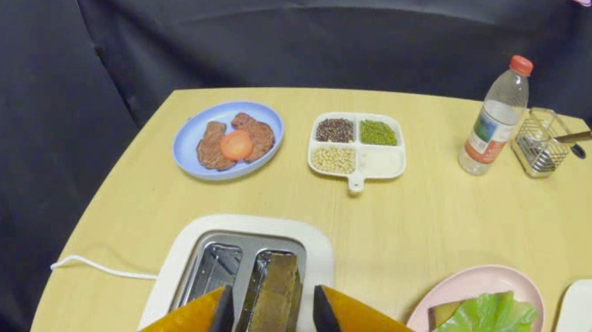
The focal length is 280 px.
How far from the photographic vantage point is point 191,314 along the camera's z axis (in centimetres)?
10.1

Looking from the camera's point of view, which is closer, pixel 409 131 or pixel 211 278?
pixel 211 278

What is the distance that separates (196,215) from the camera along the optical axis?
399 millimetres

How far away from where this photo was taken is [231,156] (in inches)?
17.78

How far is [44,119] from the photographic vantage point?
0.522 meters

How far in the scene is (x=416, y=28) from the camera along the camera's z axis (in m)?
0.559

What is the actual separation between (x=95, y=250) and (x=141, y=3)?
0.675 meters

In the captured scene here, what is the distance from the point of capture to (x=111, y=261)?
34.1 centimetres

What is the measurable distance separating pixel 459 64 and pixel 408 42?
16.2 cm

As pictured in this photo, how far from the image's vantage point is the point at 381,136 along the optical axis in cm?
47.5

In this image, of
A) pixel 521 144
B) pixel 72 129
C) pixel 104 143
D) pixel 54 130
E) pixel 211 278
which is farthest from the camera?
pixel 104 143

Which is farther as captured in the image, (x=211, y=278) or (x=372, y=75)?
(x=372, y=75)

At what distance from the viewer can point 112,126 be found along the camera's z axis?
2.504 feet

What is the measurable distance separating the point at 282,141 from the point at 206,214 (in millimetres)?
197

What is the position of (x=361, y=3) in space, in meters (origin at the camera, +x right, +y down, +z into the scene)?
(0.156, -0.427, 0.532)

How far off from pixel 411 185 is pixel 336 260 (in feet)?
0.581

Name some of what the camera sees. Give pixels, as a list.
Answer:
- bread slice [268,318]

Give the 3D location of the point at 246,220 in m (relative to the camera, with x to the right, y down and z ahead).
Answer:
(-0.035, 0.044, 0.195)
